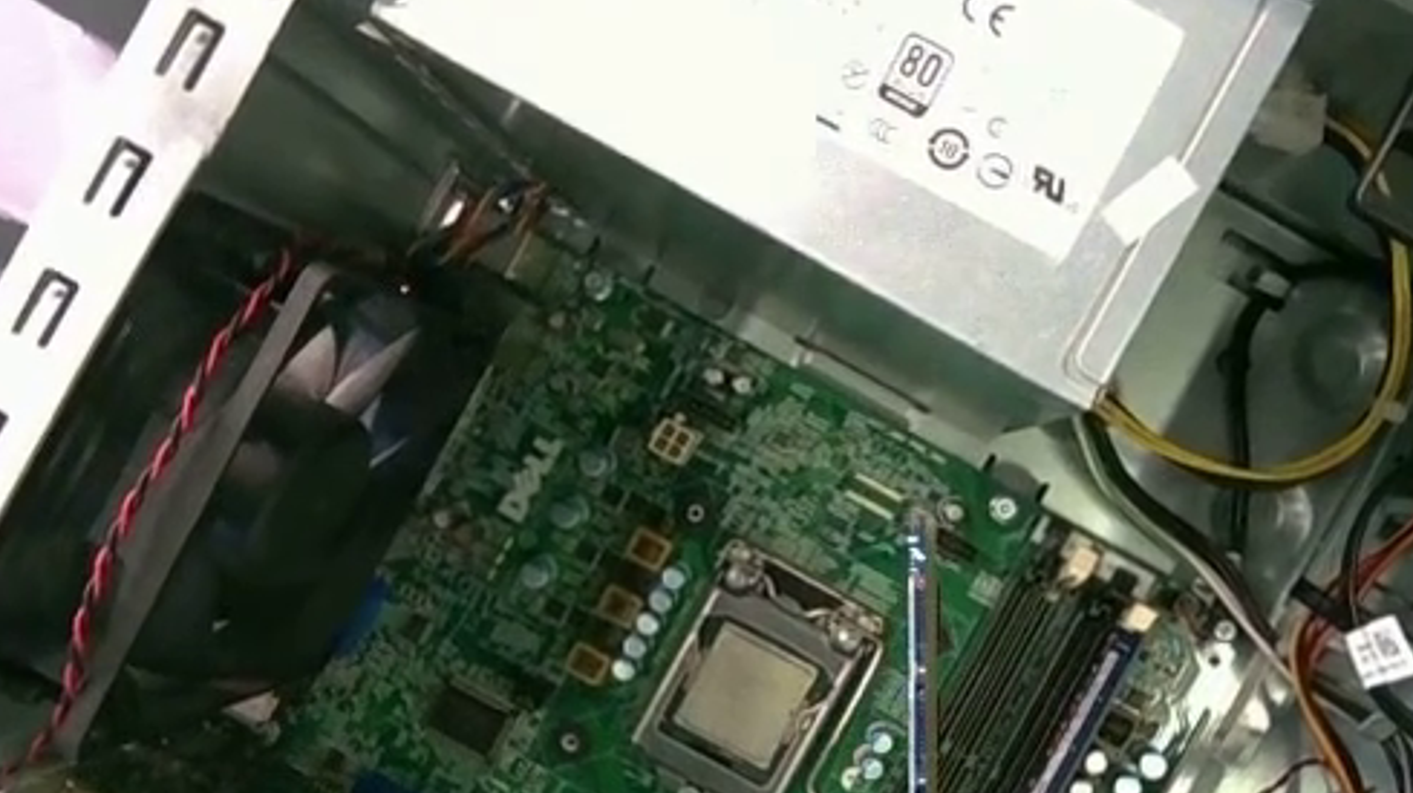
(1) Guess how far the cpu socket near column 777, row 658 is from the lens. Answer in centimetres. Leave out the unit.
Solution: 32.0
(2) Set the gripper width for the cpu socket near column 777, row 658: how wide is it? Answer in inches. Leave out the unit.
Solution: 1.9
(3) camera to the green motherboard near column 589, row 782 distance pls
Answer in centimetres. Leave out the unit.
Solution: 32.6
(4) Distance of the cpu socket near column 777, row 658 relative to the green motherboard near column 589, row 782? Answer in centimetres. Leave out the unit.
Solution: 6.5
